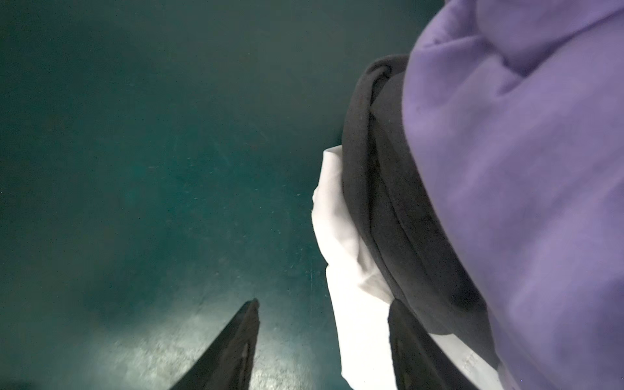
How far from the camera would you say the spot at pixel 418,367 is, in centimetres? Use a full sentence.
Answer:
The camera sees the spot at pixel 418,367 at a depth of 6.9 centimetres.
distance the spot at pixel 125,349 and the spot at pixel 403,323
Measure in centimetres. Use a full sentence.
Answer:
The Euclidean distance from the spot at pixel 125,349 to the spot at pixel 403,323 measures 25.0 centimetres.
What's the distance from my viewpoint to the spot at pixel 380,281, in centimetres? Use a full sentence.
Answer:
The camera sees the spot at pixel 380,281 at a depth of 19.0 centimetres.
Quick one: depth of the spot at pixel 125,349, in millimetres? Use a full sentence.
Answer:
The camera is separated from the spot at pixel 125,349 by 196 millimetres.
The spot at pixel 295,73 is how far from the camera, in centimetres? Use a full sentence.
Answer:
The distance between the lens and the spot at pixel 295,73 is 25.7 centimetres.
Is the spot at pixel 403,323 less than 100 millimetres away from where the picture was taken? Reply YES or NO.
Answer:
YES.
